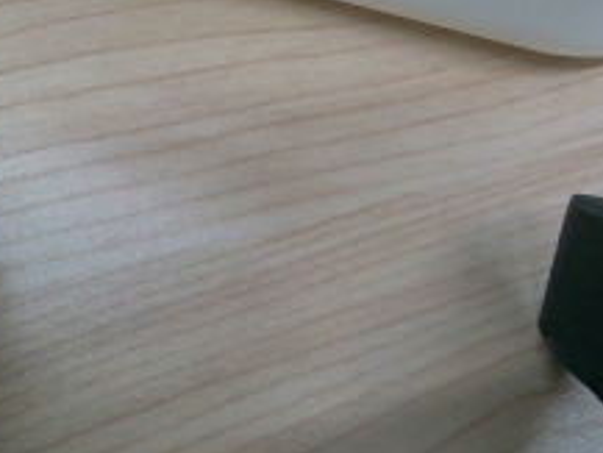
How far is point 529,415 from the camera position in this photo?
10.6cm

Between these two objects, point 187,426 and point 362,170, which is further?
point 362,170

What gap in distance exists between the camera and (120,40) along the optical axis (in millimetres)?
114

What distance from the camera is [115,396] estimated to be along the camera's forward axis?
0.092m

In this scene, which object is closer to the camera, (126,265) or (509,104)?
(126,265)

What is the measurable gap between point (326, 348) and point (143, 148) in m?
0.047

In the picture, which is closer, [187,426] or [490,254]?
[187,426]

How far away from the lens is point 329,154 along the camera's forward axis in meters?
0.113

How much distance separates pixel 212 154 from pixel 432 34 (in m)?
0.052

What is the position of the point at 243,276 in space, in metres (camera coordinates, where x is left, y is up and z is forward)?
(0.010, -0.008, 0.103)

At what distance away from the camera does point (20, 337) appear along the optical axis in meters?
0.092

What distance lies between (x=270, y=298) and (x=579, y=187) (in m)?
0.062

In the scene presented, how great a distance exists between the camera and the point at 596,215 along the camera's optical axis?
0.086m

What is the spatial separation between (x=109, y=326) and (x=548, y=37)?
3.76 inches

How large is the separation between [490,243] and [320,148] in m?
0.034

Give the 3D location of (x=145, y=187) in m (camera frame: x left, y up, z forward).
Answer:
(0.028, 0.007, 0.105)

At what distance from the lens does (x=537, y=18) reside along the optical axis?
0.116 m

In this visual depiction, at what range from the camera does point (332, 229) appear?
109 mm

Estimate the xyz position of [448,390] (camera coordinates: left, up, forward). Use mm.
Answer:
(-23, -26, 104)

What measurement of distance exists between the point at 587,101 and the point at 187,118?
7.7 cm

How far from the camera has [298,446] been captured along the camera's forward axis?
0.316 feet
